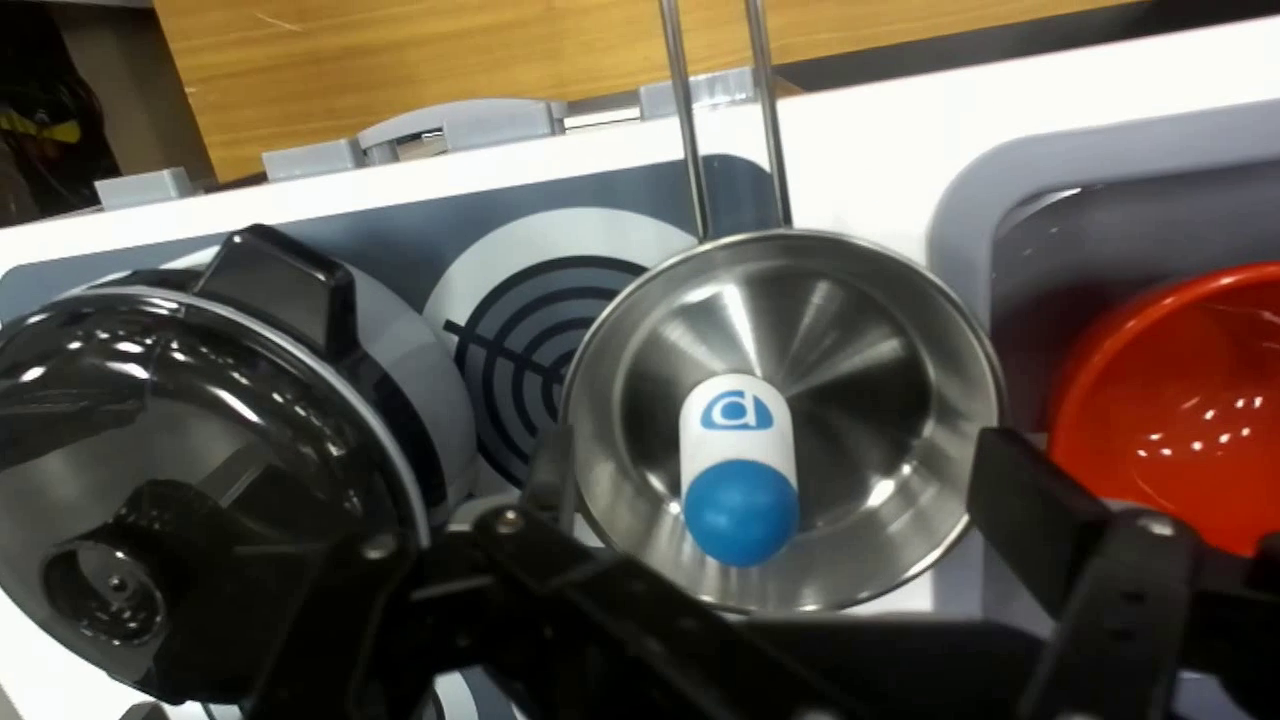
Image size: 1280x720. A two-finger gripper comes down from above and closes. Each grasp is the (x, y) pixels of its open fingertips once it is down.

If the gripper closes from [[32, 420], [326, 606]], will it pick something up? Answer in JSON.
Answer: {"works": false, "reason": "slips"}

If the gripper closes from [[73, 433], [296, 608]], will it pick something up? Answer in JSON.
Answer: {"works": false, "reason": "slips"}

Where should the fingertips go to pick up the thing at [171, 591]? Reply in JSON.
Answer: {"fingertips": [[48, 488], [237, 639]]}

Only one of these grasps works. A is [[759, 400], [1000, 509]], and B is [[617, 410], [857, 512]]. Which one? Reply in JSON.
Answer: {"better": "B", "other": "slips"}

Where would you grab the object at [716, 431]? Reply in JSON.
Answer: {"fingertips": [[644, 461], [831, 463]]}

